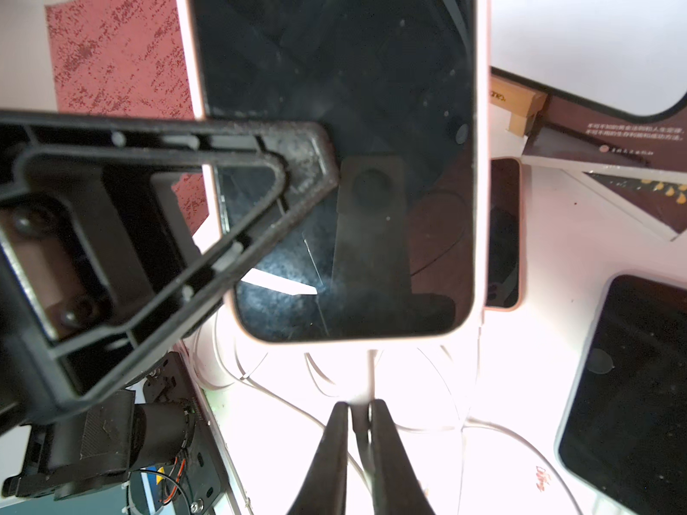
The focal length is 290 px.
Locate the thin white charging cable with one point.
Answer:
(371,374)

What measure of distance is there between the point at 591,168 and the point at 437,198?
26.0cm

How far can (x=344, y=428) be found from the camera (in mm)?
80

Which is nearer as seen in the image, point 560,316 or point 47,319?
point 47,319

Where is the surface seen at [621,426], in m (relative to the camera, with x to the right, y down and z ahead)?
(0.194, 0.110, 0.195)

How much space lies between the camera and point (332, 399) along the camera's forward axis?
309mm

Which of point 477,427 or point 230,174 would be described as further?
point 477,427

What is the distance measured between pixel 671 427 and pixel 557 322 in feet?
0.276

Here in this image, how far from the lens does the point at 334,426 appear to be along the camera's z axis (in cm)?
8.1

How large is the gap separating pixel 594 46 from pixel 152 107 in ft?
1.766

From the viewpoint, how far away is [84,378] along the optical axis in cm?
6.9

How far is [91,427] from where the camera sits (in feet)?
0.891

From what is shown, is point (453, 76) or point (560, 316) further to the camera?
point (560, 316)

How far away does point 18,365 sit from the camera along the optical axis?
66 mm

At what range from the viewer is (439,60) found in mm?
69

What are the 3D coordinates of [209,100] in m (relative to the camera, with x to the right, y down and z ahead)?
(-0.034, -0.038, 0.075)

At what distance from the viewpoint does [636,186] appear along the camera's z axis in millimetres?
228

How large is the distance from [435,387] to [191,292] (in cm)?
25.2
